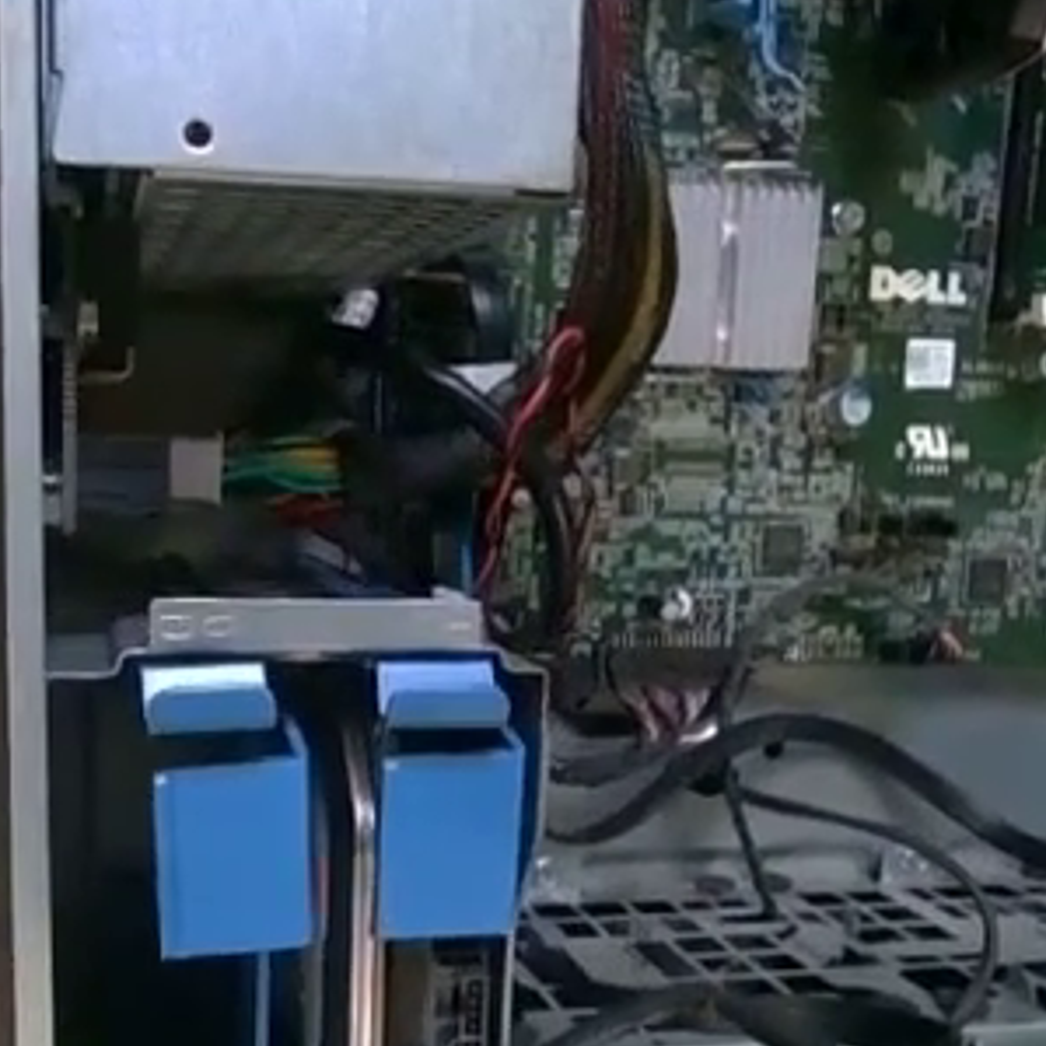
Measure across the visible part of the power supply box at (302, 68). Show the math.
True size: about 6.1 cm
Edge pixels: (50, 68), (575, 68)
Apparent size = 575 - 50 = 525 px
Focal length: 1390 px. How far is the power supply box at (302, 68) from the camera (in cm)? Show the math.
Depth = focal length * true size / apparent size = 1390 * 6.1 / 525 = 16.2 cm
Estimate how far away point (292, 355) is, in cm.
30.4
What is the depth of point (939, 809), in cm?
36.8
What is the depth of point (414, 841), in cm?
18.7
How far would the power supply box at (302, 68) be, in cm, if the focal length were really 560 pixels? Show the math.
Depth = focal length * true size / apparent size = 560 * 6.1 / 525 = 6.5 cm
